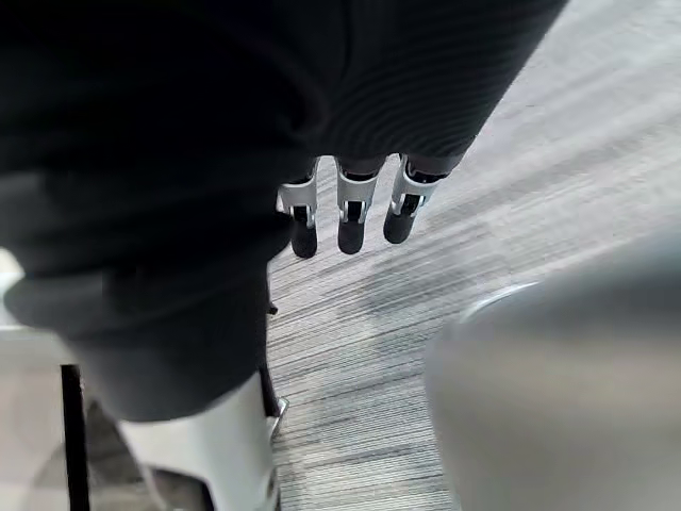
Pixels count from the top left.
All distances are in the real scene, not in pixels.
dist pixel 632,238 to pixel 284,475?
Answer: 70.7 cm
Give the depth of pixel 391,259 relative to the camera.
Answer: 59.9 cm
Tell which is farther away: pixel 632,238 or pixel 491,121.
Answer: Pixel 491,121
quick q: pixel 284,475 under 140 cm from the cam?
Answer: Yes
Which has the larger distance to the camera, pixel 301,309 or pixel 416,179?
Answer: Pixel 301,309
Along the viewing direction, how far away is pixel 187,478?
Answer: 6.8 cm
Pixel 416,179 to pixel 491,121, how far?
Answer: 55.2 cm
